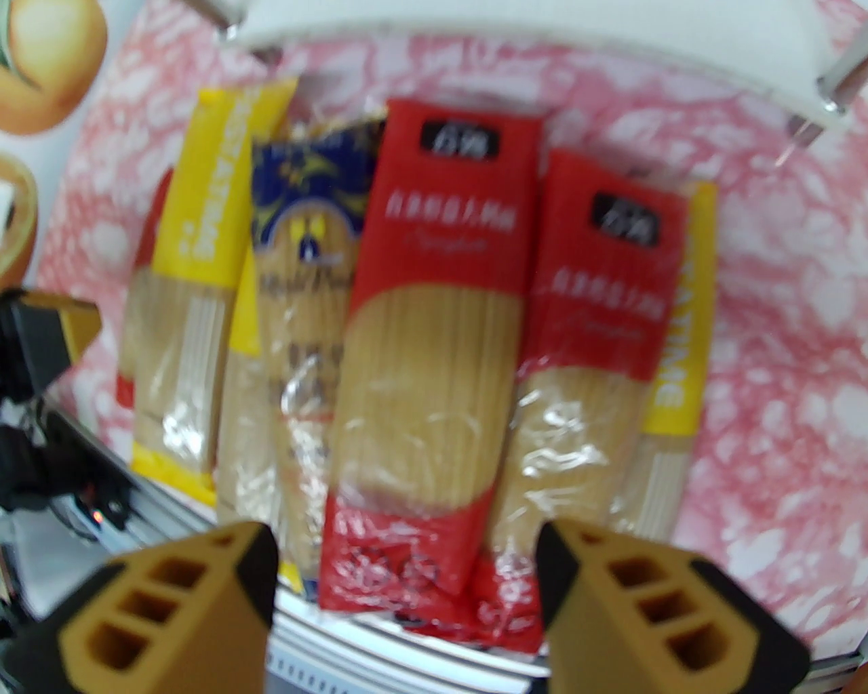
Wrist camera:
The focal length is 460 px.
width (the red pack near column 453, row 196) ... 82 millimetres.
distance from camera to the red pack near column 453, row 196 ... 210 millimetres.
